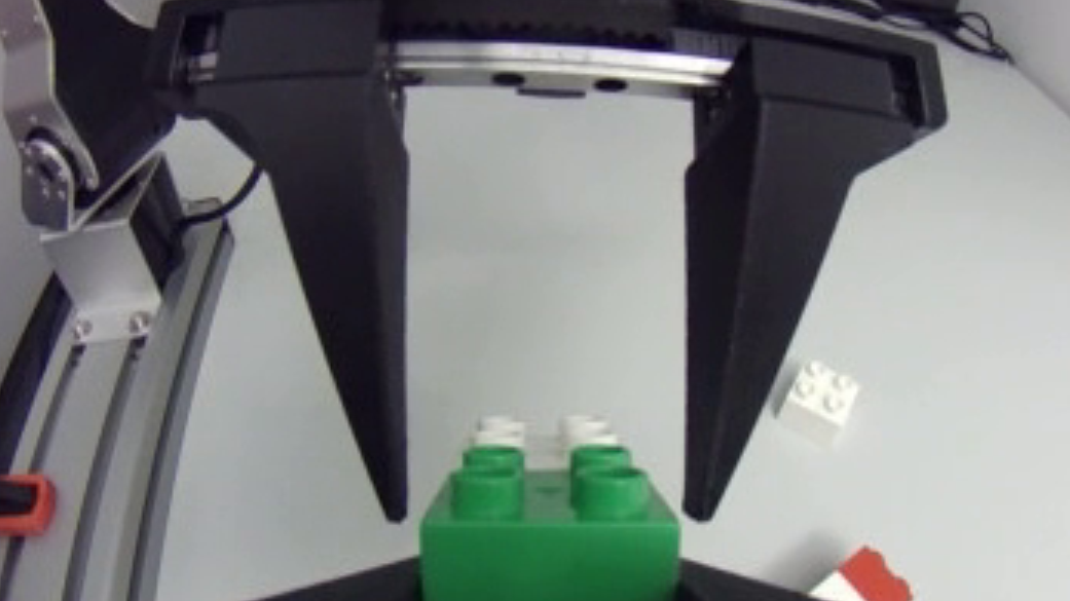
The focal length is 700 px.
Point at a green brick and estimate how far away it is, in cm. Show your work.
Pixel: (547, 543)
Endpoints: (420, 556), (676, 556)
Apparent size = 676 − 420 = 256 px
True size ≈ 3.1 cm
Depth = focal length × true size / apparent size = 700 × 3.1 / 256 = 8.5 cm
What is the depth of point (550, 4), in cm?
10.6
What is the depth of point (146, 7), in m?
1.83
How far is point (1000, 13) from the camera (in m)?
0.73
